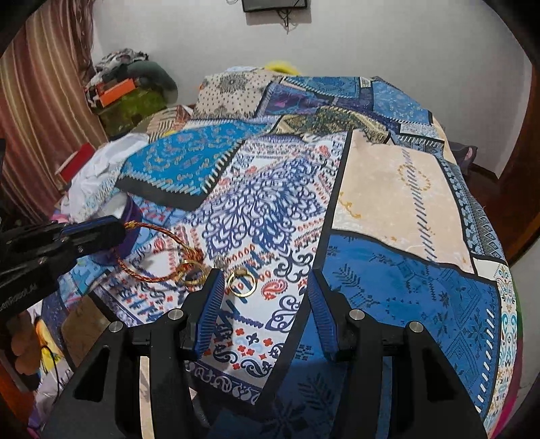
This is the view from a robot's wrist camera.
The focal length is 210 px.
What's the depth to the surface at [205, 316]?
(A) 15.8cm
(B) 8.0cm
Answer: B
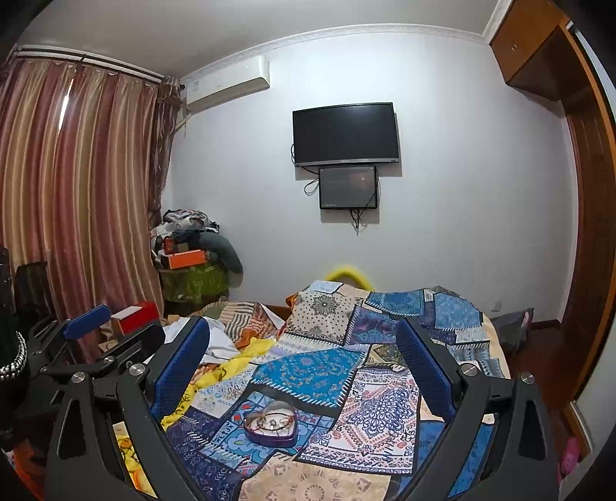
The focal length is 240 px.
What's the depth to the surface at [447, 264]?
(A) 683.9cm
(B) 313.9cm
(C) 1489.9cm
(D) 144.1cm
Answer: D
